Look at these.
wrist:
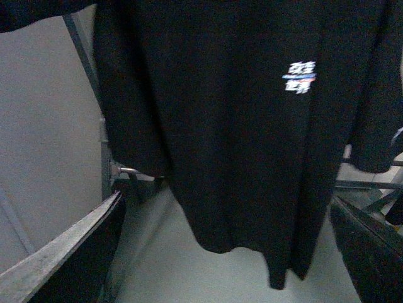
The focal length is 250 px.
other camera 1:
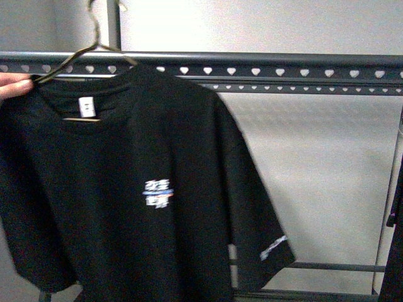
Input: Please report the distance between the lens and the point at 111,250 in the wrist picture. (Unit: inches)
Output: approximately 4 inches
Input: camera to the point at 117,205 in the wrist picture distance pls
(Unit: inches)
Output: approximately 4 inches
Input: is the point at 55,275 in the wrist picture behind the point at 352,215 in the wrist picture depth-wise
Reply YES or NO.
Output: NO
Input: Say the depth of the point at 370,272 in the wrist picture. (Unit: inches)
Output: approximately 3 inches
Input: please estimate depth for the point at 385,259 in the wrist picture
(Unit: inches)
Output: approximately 3 inches
